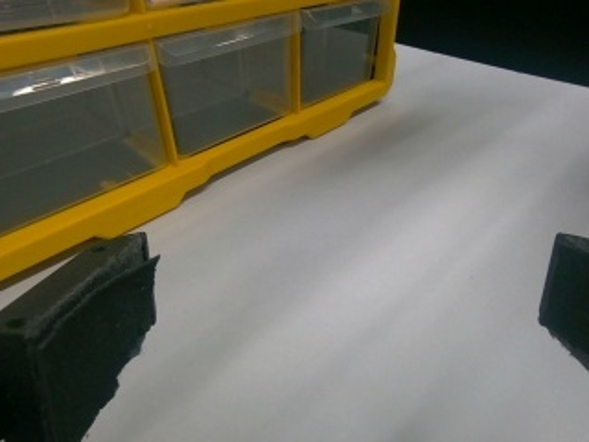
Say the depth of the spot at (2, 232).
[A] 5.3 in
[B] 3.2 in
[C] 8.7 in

C

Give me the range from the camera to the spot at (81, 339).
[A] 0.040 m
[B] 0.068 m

B

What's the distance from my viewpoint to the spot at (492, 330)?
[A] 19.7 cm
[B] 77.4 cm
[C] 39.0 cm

A

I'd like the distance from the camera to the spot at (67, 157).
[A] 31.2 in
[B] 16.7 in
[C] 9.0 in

C

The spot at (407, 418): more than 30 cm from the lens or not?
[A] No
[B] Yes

A

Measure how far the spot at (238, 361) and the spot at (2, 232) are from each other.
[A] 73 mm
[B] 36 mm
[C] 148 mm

C

